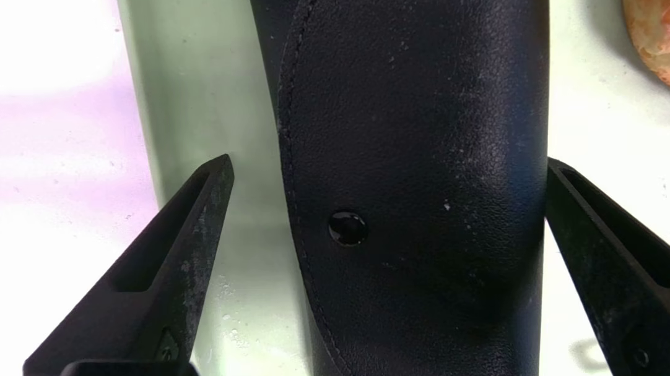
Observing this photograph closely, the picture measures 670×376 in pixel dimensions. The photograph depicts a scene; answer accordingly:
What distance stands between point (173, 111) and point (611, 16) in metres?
0.14

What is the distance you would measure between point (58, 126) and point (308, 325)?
109 mm

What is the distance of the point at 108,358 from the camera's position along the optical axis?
6.3 centimetres

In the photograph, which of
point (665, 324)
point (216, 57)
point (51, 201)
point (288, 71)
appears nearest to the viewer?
point (665, 324)

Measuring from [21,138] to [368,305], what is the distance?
0.419 ft

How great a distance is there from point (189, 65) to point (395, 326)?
0.10m

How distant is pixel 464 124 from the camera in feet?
0.28

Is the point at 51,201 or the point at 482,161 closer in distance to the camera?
the point at 482,161

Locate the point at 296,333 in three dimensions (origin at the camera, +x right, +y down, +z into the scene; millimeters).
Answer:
(-14, 54, 149)

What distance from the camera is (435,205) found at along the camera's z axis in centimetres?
9.1

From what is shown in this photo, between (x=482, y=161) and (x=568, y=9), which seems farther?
(x=568, y=9)

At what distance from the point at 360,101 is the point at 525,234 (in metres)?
0.05

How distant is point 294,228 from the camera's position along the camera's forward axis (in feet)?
0.35

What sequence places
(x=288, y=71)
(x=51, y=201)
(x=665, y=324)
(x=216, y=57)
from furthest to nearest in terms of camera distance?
(x=51, y=201)
(x=216, y=57)
(x=288, y=71)
(x=665, y=324)

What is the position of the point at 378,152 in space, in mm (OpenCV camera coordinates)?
(10, -8, 91)

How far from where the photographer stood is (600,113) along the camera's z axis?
119 mm

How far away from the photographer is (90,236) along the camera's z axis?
0.478 feet

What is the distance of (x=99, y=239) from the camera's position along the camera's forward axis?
0.15 metres

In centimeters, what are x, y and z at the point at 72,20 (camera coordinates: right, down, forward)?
(-8.1, -5.2, 12.4)

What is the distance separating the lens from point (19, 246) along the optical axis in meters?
0.15

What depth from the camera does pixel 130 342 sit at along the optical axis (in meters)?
0.07

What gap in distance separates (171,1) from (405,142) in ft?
0.28
